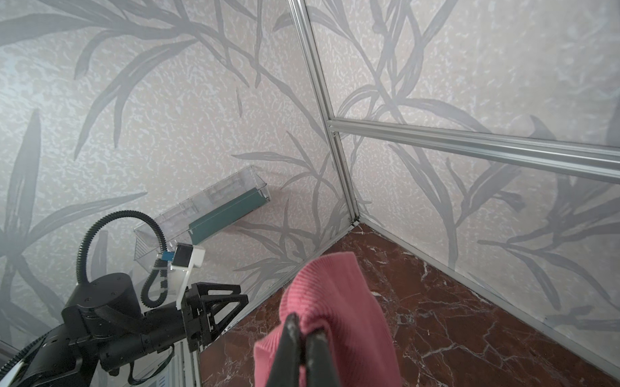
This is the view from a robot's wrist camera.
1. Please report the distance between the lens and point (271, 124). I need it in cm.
Seen from the camera, point (271, 124) lies at a depth of 69.8 cm.
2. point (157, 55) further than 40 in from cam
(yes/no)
No
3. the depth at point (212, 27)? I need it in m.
The z-distance from the camera to point (212, 27) is 0.548 m.
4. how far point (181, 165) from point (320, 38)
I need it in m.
The Euclidean distance from point (181, 165) to point (320, 38) measures 0.506 m.
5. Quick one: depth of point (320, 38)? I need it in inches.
From the lens, point (320, 38) is about 25.1 in away.
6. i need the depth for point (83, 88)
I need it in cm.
In this image, the depth of point (83, 88) is roughly 46.1 cm.
